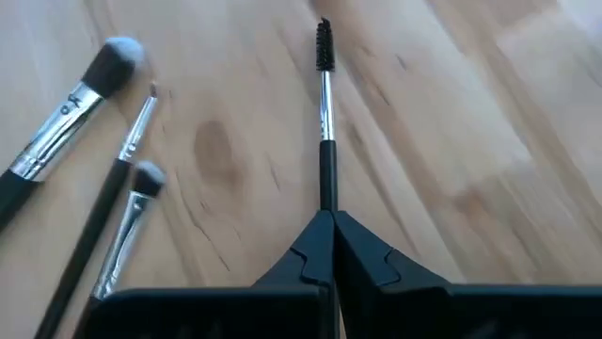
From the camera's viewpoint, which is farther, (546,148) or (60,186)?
(60,186)

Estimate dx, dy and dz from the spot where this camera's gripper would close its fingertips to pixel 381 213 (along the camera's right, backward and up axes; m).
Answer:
(0.017, -0.006, 0.002)

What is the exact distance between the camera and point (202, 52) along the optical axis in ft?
0.46

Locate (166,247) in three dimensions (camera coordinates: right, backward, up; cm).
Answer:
(-5.7, -12.3, -3.1)

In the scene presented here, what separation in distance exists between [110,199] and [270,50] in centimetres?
9.4

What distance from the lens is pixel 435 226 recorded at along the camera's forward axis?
0.364 ft

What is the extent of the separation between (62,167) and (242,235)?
0.09 meters

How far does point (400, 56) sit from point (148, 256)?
132 millimetres

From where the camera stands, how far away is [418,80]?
0.405 feet

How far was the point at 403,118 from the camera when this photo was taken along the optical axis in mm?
121

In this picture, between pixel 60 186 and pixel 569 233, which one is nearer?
pixel 569 233

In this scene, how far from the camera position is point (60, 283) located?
12.4 centimetres

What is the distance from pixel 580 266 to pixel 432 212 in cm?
5.0

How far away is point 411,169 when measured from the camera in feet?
0.38

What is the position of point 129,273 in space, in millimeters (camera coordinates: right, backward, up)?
(-72, -123, -42)

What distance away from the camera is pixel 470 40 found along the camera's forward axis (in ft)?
0.41

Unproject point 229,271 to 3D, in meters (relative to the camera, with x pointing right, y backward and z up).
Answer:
(-0.030, -0.118, -0.039)

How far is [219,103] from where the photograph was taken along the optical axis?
13.4 centimetres

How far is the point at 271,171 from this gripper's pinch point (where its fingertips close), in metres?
0.03

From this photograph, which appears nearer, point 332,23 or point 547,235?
point 547,235

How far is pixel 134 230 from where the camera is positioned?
0.413 feet

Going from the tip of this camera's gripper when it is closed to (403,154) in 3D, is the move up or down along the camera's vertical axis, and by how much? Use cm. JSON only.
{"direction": "up", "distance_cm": 2.5}

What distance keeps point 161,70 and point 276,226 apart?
0.299 feet

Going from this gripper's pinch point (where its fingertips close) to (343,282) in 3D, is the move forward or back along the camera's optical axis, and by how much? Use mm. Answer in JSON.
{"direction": "back", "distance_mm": 25}

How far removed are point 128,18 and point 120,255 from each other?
11.4 centimetres
